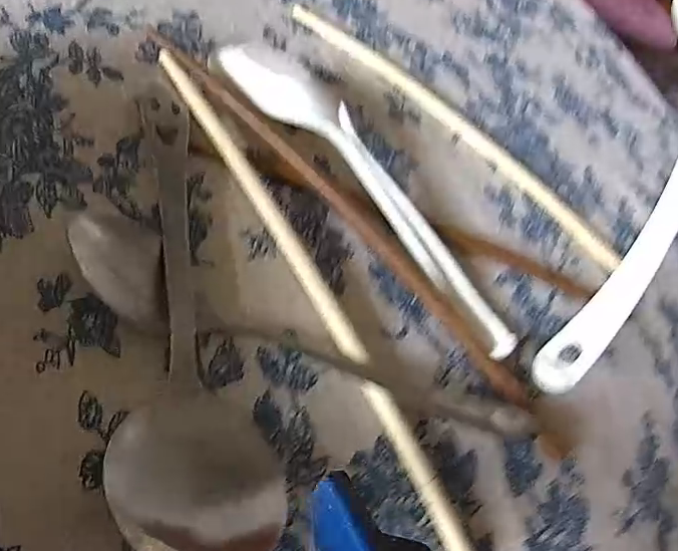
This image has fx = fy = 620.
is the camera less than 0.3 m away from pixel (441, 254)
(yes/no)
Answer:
yes
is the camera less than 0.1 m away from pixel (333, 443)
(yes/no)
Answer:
no
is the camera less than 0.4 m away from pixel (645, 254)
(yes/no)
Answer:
yes
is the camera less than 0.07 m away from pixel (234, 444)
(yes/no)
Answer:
no
